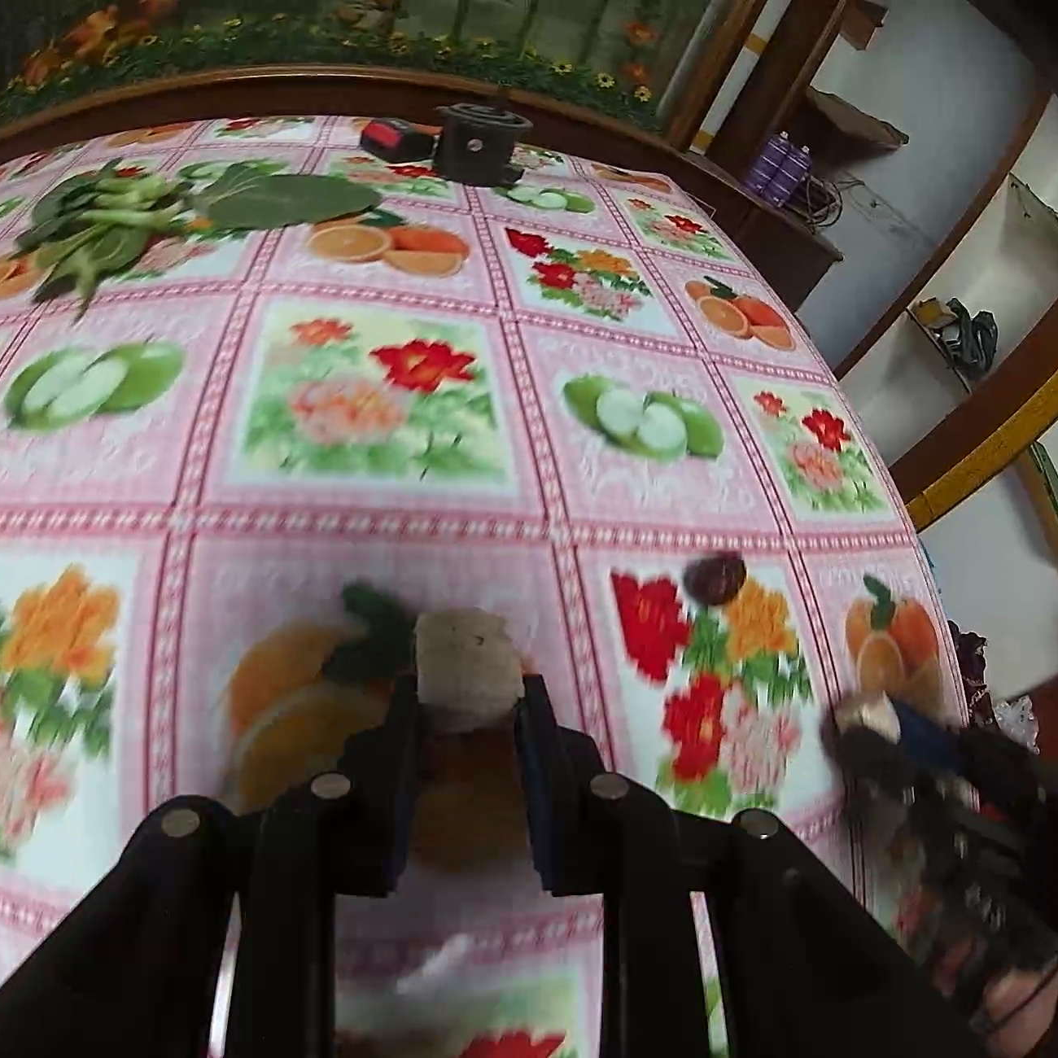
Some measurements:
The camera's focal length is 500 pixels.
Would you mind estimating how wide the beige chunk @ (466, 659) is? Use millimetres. Something like 23 mm.
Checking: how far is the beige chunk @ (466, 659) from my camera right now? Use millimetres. 110 mm.
